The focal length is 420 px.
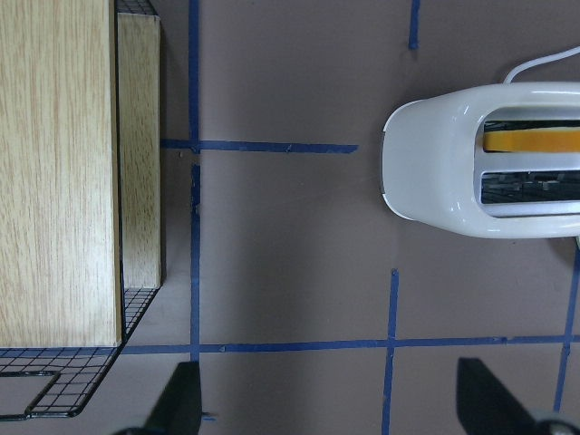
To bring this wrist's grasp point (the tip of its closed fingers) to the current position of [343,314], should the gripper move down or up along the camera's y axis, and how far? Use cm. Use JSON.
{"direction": "down", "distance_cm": 5.9}

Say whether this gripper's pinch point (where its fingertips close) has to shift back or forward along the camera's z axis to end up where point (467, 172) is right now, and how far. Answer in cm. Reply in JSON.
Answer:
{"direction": "forward", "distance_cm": 17.1}

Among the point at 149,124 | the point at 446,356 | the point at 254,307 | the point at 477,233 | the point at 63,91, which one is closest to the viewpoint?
the point at 63,91

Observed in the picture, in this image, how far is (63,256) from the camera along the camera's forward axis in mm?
291

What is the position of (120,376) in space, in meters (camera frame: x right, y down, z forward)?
(-0.200, 0.184, 0.490)

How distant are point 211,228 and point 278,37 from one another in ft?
0.731

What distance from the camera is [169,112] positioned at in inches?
17.84

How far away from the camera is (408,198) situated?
0.421m

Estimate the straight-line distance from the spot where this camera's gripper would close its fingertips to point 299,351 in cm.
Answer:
36.6

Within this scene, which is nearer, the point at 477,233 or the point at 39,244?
the point at 39,244

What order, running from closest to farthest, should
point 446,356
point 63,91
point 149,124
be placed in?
1. point 63,91
2. point 149,124
3. point 446,356

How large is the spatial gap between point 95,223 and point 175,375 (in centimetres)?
19.0

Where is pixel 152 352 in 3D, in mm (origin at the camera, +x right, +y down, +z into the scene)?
(-163, 155, 490)

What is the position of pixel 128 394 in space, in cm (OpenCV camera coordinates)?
(-19.3, 20.6, 49.3)

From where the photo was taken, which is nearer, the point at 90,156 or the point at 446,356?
the point at 90,156

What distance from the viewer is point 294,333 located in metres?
0.508

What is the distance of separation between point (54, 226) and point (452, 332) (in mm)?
461

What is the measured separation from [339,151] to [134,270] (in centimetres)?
26.5

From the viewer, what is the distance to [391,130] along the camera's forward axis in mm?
462

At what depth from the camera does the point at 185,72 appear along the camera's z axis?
17.70 inches

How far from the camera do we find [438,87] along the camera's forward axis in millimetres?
485

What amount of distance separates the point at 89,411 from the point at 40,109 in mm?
375

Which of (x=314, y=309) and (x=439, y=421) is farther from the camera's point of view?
(x=439, y=421)

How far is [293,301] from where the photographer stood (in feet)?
1.646

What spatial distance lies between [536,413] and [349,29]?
1.806 ft

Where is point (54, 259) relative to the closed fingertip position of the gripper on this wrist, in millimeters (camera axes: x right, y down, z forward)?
(-177, -29, 131)

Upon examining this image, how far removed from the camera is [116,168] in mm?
289
